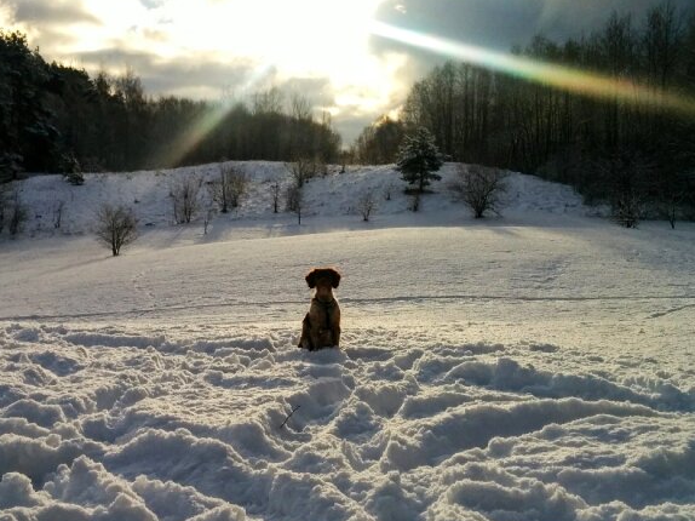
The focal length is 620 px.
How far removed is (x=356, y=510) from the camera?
11.4 ft

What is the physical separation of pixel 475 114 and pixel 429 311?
52725mm

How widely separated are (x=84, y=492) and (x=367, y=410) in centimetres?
223

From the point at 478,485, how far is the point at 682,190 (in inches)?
1445

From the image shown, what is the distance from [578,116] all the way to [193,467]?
56.7 meters

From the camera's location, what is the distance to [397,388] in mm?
5339

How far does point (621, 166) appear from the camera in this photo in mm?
32797

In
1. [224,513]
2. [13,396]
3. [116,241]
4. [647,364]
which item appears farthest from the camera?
[116,241]

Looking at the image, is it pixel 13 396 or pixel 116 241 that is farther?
pixel 116 241

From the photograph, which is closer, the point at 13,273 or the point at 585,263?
the point at 585,263

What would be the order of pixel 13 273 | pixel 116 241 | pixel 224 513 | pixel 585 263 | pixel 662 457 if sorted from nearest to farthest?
pixel 224 513 → pixel 662 457 → pixel 585 263 → pixel 13 273 → pixel 116 241

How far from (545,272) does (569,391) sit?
11.3 metres

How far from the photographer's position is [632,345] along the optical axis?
7110 mm

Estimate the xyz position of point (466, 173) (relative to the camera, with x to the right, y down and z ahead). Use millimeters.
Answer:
(6637, -4819, 35611)

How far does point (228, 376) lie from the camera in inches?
230

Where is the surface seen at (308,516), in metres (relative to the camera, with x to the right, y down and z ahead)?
(-0.23, 1.46, 3.47)

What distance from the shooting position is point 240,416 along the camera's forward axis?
4674mm

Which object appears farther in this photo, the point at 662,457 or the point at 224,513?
the point at 662,457

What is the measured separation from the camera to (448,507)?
3466 millimetres

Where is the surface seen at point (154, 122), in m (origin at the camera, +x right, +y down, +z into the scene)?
(-21.23, -15.00, 67.51)

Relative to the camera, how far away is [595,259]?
17.9 meters

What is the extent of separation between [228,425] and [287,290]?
9.74 metres

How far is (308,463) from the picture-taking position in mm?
4078
